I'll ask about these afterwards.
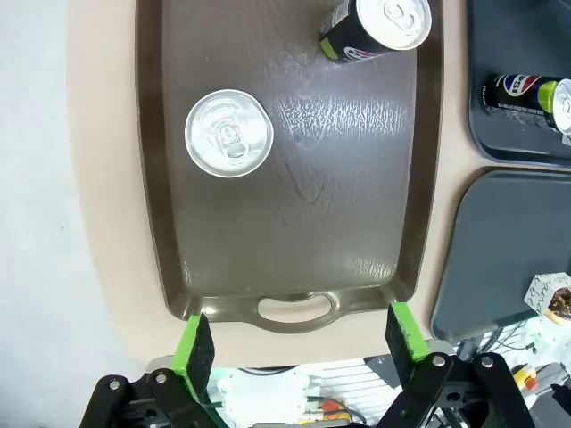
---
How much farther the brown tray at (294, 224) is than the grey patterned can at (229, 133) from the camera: 15.4 centimetres.
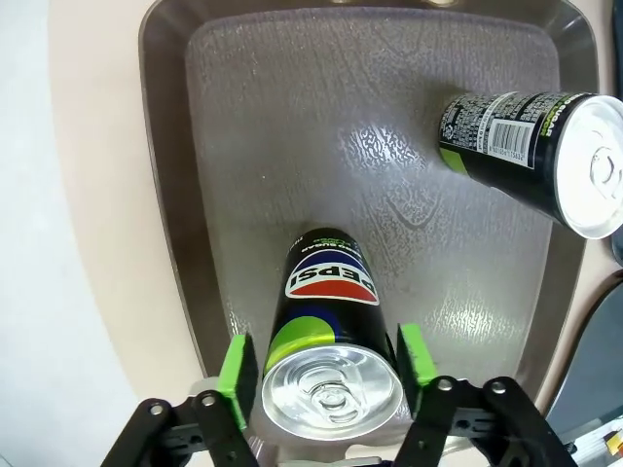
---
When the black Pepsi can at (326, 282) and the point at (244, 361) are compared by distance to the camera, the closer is the point at (244, 361).
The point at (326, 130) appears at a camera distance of 19.9 centimetres.
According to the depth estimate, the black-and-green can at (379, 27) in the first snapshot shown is 16.4 centimetres from the camera.
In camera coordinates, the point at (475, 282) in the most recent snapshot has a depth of 23.8 centimetres.
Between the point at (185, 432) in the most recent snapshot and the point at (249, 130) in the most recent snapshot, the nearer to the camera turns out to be the point at (185, 432) in the most recent snapshot.
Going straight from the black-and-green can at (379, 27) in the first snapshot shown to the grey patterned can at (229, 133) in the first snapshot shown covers 11.1 centimetres.
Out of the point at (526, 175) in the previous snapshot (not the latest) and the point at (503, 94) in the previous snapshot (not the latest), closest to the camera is the point at (503, 94) in the previous snapshot (not the latest).
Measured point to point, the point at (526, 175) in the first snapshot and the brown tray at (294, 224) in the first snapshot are 32.2 centimetres apart.
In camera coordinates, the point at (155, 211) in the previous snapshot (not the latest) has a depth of 29.6 centimetres.
